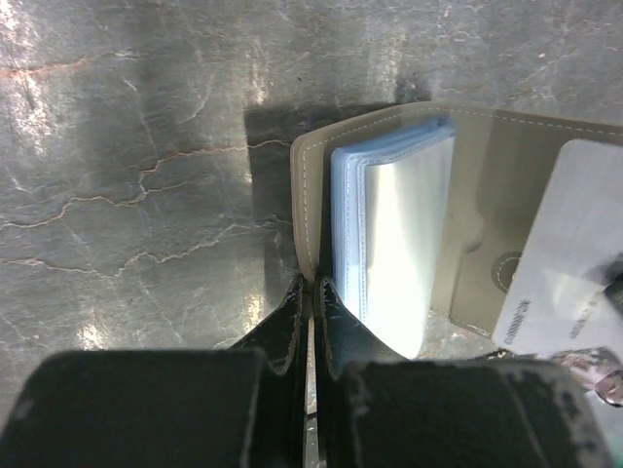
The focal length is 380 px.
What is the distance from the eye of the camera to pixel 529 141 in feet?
0.453

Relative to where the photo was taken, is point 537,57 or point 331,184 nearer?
point 331,184

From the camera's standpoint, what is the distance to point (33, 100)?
0.103m

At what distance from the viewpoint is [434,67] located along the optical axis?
0.150 metres

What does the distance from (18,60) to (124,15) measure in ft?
0.096

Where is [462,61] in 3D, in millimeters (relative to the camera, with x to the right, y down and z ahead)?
(59, -71, 154)

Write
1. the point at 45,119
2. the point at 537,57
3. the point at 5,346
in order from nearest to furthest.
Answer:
the point at 45,119
the point at 5,346
the point at 537,57

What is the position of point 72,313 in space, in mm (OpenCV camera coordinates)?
(-87, 28, 135)

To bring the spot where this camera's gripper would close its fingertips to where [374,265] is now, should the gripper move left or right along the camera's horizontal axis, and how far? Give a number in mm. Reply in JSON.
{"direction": "right", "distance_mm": 24}

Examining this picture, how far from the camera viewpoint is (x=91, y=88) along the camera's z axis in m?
0.107

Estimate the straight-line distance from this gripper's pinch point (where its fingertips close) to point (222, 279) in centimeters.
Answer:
3.7

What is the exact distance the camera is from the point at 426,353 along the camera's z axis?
9.64 inches

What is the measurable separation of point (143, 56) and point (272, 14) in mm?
41

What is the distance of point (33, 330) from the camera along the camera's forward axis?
0.132 m

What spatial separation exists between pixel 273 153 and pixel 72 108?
0.062 metres

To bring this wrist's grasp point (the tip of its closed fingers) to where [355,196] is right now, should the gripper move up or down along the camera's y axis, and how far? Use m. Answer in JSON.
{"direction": "up", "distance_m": 0.033}

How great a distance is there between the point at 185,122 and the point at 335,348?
0.283 ft

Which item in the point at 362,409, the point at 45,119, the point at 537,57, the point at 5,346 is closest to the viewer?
the point at 362,409

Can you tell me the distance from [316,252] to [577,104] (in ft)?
0.538

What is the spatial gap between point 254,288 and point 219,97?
0.258 feet

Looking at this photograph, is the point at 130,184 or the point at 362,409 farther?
the point at 130,184

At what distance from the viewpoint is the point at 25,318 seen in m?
0.129

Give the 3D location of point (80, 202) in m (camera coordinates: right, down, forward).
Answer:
(-0.075, -0.010, 0.119)

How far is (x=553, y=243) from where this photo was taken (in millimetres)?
110

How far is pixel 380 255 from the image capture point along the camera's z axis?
5.66 inches

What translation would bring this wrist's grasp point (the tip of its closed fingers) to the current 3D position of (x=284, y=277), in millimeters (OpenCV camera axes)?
(-12, -1, 18)
